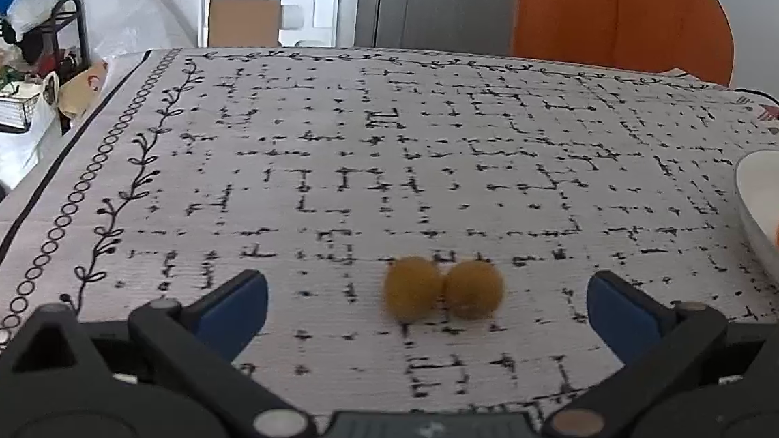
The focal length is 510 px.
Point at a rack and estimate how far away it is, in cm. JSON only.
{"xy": [69, 5], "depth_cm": 137.8}
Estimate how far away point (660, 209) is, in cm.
32.0
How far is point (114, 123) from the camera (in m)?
0.32
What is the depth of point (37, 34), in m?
1.31
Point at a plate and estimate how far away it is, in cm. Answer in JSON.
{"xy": [774, 183], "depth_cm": 33.1}
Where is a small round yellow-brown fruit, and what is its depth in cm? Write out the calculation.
Location: (471, 288)
Endpoints: (444, 293), (503, 285)
Span in the image = √((503 - 444)² + (293 - 285)²) = 60 px
True span ≈ 2.7 cm
Depth = focal length · true span / span in the image = 510 · 2.7 / 60 = 22.9 cm
